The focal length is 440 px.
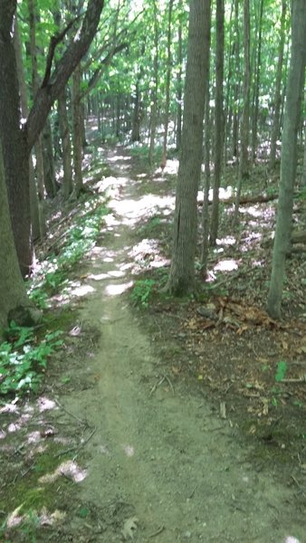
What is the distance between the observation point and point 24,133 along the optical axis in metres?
8.79

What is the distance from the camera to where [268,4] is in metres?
16.3

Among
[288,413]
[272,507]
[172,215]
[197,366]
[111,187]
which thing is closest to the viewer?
[272,507]

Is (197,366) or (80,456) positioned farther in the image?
(197,366)

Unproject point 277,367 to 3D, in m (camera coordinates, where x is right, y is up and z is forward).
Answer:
(1.57, -1.22, 5.50)

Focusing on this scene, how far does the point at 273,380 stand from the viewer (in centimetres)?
529

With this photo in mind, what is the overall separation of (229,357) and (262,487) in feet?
6.97

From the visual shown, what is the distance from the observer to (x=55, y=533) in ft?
11.1

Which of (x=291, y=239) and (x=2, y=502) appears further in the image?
(x=291, y=239)

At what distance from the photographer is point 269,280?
7973 millimetres

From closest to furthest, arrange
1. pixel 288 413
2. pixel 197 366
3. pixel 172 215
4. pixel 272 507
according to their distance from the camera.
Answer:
pixel 272 507, pixel 288 413, pixel 197 366, pixel 172 215

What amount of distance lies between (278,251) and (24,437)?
13.4 ft

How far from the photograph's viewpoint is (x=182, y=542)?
11.0 ft

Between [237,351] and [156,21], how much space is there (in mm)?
18108

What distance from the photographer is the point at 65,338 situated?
645 centimetres

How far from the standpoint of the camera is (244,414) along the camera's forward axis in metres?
4.78

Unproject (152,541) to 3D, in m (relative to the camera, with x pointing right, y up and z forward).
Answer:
(0.00, -2.08, 3.35)

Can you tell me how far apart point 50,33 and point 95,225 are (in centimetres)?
634

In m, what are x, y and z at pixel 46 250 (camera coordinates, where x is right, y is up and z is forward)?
(-3.12, 0.62, 12.76)

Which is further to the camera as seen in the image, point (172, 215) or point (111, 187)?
point (111, 187)

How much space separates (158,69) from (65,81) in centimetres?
1692

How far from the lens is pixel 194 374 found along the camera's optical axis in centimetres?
552

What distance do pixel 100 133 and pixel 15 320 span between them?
4684 centimetres
